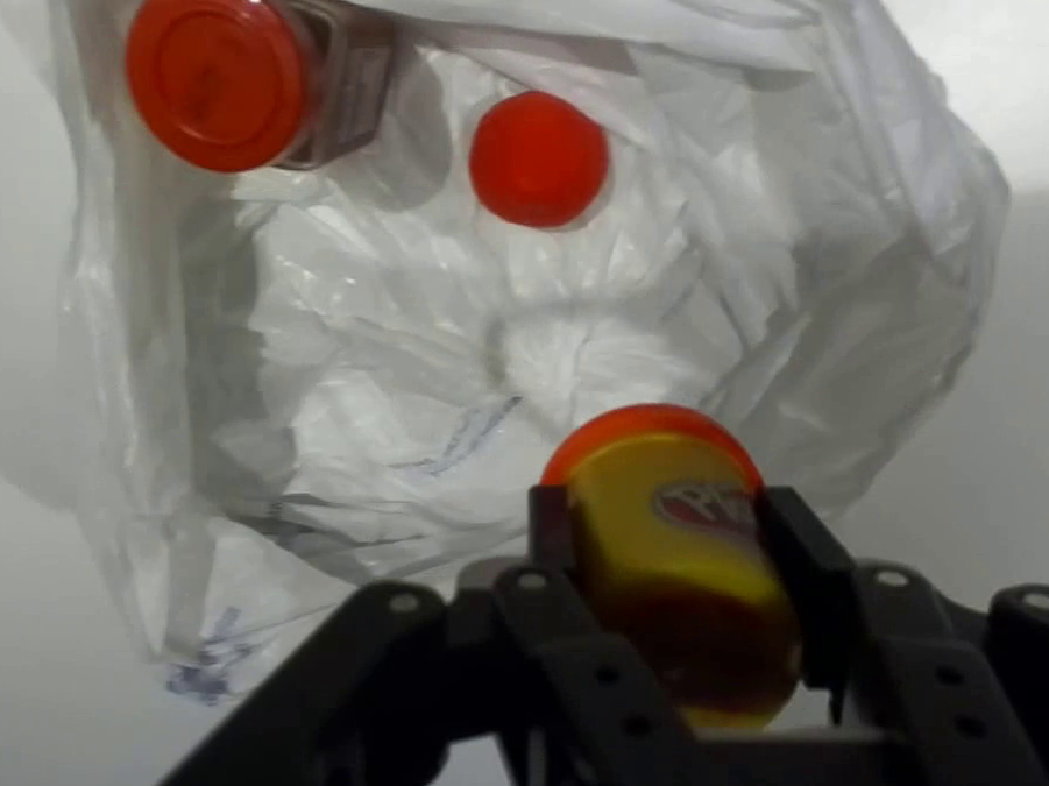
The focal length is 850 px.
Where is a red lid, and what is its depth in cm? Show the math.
Position in the image: (538, 155)
Opposite edges: (476, 131), (597, 191)
Size in the image = √((597 - 476)² + (191 - 131)²) = 135 px
True size ≈ 4.3 cm
Distance from the camera = focal length × true size / size in the image = 850 × 4.3 / 135 = 27.1 cm
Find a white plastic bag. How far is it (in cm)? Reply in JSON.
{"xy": [347, 347], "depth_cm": 33.5}
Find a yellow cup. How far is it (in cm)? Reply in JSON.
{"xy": [658, 473], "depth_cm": 16.1}
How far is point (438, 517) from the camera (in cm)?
35.8
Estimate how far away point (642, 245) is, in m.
0.308
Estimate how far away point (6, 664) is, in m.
0.432
